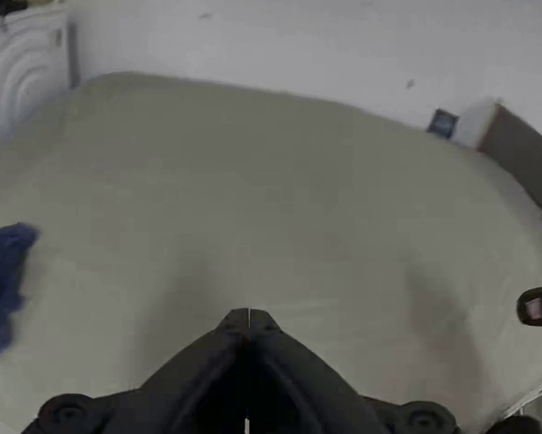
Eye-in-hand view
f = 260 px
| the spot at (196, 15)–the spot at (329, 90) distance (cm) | 66.5 |
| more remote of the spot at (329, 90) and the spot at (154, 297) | spot at (329, 90) |
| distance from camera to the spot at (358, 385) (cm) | 26.6 |
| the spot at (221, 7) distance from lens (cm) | 79.2 |
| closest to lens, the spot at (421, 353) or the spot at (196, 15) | spot at (421, 353) |
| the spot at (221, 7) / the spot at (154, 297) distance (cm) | 106.8 |
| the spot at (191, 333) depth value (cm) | 27.1 |
